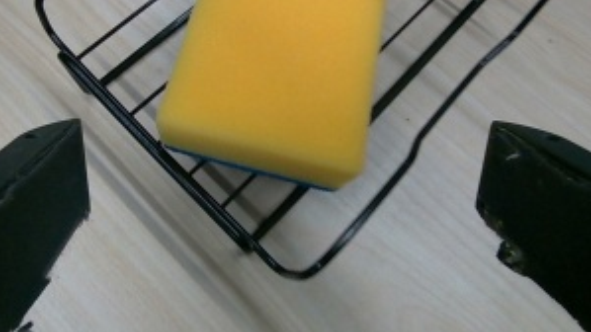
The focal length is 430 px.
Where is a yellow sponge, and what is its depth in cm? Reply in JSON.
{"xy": [265, 109], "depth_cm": 14.4}
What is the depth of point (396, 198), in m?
0.200
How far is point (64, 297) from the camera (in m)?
0.177
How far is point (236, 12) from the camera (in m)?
0.158
